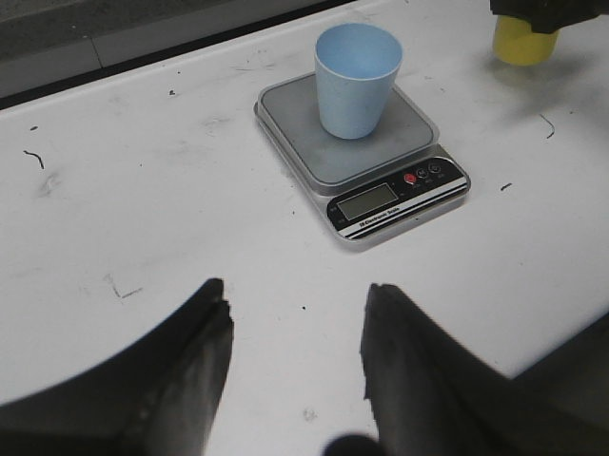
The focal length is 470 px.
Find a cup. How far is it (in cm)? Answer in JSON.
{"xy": [358, 56], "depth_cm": 43.3}
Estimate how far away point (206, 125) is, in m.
0.51
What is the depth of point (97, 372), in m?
0.07
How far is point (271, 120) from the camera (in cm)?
46.2
